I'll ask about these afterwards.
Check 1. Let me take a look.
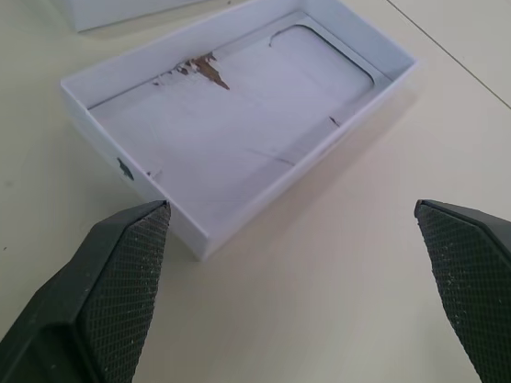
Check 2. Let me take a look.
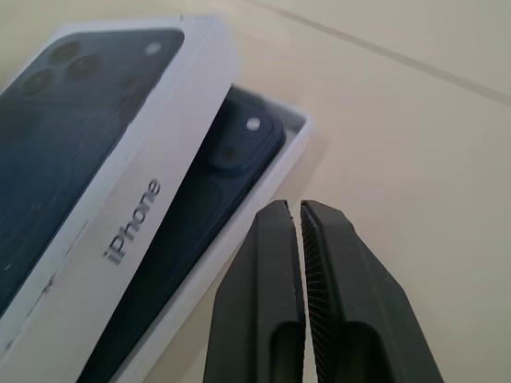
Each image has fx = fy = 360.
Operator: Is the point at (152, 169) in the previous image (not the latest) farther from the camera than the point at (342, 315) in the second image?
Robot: Yes.
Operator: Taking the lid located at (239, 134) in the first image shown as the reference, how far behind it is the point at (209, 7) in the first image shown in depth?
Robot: 5 centimeters.
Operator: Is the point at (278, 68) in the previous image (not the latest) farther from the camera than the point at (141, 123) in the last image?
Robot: Yes.
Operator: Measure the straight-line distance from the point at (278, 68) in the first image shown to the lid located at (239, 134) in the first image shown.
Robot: 6 centimeters.
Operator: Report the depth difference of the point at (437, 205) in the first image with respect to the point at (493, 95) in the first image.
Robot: -19 centimeters.
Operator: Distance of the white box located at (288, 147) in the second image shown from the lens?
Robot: 17 centimeters.
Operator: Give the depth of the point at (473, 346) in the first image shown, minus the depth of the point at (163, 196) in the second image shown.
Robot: -5 centimeters.
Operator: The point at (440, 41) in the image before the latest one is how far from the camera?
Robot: 30 centimeters.
